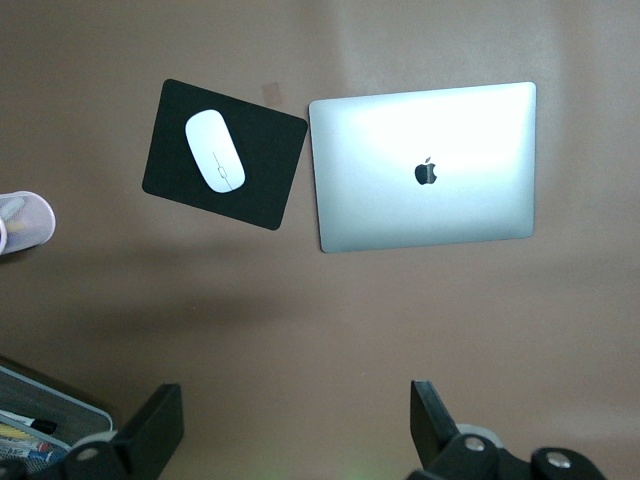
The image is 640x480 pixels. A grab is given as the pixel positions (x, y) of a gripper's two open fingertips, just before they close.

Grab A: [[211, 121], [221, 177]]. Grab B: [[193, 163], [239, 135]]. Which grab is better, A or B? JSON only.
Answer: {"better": "B", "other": "too_narrow"}

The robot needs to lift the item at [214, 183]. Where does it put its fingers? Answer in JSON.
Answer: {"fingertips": [[192, 161], [242, 141]]}

